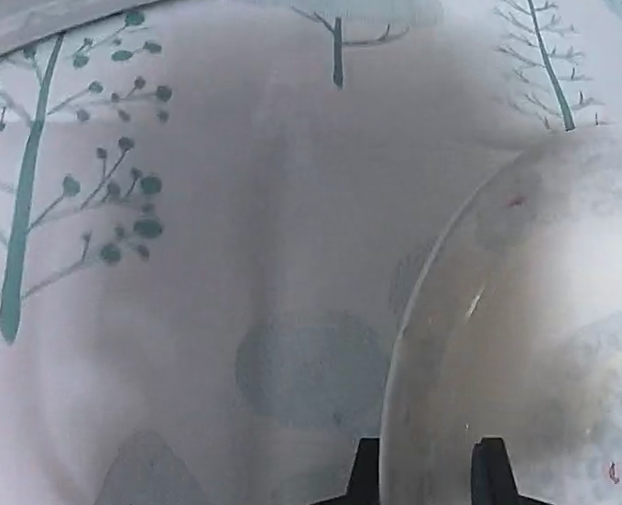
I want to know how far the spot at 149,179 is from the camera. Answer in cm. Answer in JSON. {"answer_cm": 14.1}
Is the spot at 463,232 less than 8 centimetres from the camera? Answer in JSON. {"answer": false}
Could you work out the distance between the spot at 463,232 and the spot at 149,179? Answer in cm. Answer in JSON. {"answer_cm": 7.9}
